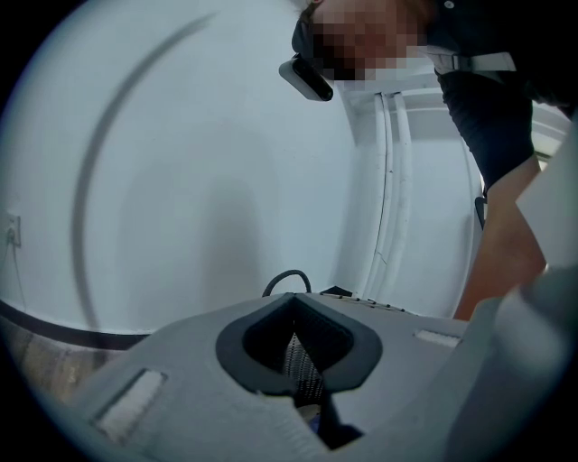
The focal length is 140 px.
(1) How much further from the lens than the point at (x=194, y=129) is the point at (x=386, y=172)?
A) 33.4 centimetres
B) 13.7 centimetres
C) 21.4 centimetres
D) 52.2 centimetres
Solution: D
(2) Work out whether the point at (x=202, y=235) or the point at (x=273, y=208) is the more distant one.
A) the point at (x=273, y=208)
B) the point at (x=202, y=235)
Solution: A
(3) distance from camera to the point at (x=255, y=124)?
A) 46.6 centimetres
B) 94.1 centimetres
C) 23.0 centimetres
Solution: A
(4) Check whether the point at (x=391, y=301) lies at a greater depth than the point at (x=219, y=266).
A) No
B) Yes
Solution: B
